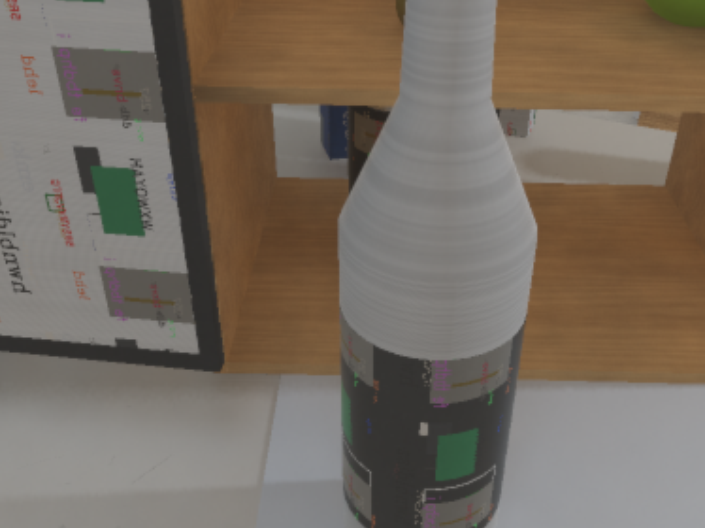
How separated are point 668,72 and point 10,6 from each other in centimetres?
31.8

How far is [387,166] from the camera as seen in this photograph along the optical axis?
27.6cm

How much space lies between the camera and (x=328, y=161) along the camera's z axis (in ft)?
2.483

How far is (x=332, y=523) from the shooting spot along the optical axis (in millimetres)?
416

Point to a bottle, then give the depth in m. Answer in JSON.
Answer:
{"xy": [434, 278], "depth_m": 0.273}

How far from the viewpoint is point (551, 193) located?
2.240 ft

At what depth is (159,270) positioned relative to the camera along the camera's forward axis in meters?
0.356

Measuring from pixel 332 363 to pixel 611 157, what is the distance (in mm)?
403

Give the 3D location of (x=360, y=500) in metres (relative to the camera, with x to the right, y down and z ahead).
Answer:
(0.004, 0.105, 0.359)

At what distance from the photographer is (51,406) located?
0.491 meters

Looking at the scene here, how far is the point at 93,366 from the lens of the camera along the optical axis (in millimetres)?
520

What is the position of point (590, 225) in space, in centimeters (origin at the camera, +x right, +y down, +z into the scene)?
(19.3, -3.1, 63.9)

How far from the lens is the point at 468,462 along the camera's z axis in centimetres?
32.9

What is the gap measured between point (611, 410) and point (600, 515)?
8.1cm
